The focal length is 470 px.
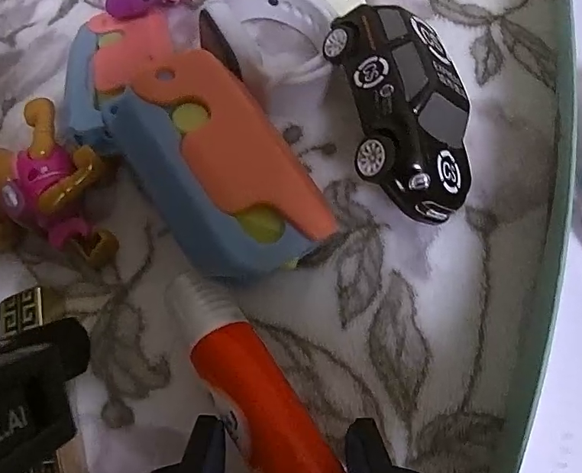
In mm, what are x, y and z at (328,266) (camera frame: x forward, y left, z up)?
(140, -11, -9)

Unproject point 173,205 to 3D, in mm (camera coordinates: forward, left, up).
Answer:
(124, 31, 9)

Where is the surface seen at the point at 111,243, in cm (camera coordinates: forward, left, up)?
(15.0, 6.0, -0.1)

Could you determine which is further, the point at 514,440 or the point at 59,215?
the point at 59,215

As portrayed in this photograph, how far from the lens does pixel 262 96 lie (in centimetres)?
14.1

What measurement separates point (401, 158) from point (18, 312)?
0.424ft

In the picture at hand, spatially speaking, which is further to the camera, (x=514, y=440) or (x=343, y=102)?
(x=343, y=102)

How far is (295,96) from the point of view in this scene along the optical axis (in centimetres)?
14.9

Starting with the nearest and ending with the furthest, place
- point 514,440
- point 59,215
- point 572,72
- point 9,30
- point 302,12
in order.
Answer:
point 514,440 → point 572,72 → point 59,215 → point 302,12 → point 9,30

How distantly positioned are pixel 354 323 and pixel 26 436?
0.302 ft

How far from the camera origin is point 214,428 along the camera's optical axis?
10.4cm

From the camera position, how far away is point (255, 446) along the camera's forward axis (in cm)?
10.4

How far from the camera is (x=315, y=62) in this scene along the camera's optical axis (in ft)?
0.470

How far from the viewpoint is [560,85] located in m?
0.134

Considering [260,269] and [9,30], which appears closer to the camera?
[260,269]

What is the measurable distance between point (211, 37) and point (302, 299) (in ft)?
0.297

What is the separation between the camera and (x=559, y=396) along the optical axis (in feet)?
0.368

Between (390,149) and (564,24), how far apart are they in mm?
91

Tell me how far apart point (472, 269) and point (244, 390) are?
7.4 centimetres

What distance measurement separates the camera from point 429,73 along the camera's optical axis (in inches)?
4.68

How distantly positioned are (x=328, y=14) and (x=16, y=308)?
149 mm

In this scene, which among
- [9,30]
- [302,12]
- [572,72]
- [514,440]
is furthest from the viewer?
[9,30]

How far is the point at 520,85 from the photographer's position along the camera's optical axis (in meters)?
0.152
